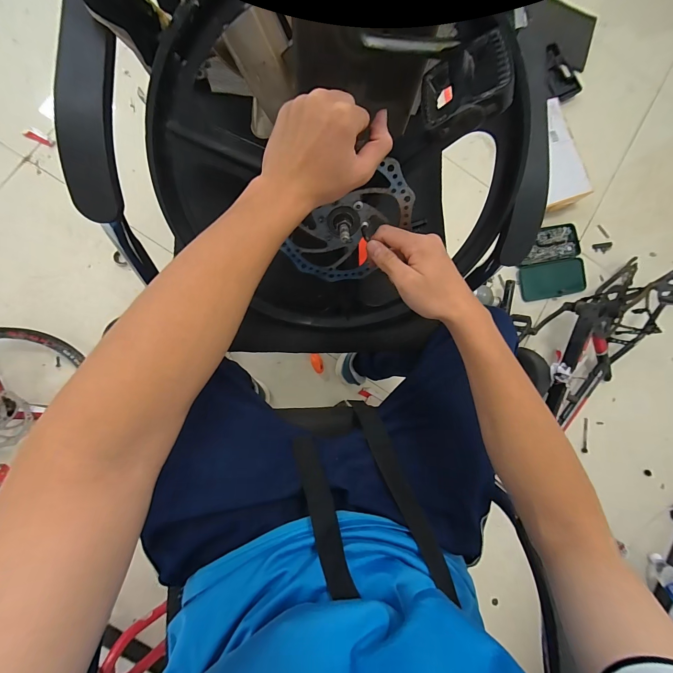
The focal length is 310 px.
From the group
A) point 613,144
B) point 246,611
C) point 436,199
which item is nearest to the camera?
point 246,611

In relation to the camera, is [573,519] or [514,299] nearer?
[573,519]

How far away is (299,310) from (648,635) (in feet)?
1.50

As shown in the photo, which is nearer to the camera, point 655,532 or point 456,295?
point 456,295

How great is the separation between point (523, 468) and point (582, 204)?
1.22m

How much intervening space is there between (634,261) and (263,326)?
1297mm

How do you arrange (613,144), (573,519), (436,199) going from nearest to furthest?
(573,519) < (436,199) < (613,144)

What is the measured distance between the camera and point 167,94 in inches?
11.63

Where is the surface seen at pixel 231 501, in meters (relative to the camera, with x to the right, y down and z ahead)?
(-0.132, 0.206, 0.394)

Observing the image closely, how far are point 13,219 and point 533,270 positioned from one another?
1.59 metres

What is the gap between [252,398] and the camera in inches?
18.05

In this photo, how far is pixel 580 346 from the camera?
957 mm

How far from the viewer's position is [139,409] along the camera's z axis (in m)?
0.18

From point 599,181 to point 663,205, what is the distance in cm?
34.1

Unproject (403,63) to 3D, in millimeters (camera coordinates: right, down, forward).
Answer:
(85, -343, 396)

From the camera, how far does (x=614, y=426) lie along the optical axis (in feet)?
3.56

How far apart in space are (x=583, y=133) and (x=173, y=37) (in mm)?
1502

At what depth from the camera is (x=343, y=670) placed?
9.23 inches

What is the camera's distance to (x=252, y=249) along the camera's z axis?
0.24 metres

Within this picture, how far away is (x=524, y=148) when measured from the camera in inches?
13.05

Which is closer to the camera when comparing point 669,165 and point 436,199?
point 436,199

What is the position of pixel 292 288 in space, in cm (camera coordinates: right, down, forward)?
(-6.6, -7.2, 47.4)

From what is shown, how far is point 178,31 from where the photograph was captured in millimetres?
260
